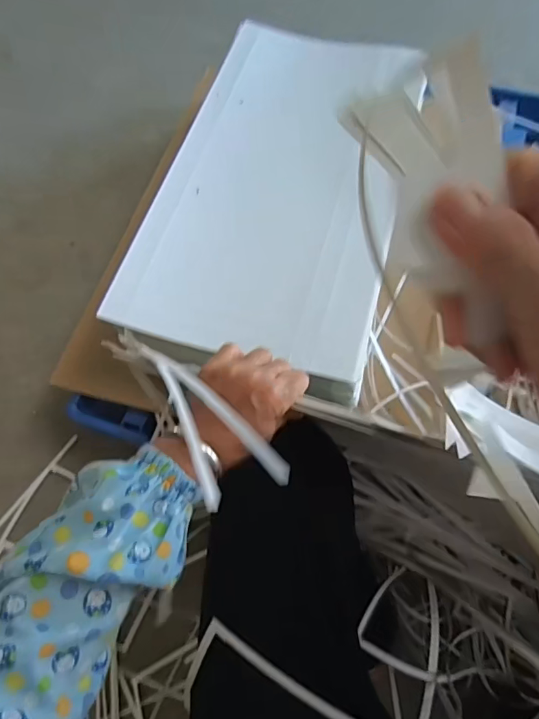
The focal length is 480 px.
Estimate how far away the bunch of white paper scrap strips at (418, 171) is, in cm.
17.6
